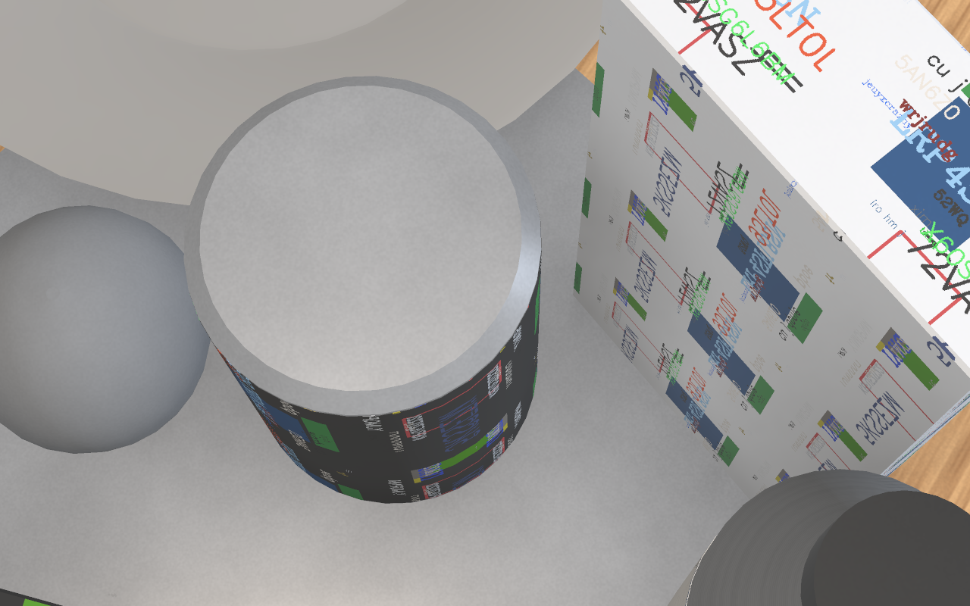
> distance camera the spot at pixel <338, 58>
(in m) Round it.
0.47
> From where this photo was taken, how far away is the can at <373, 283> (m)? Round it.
0.35
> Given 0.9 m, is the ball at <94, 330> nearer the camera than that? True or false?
True.
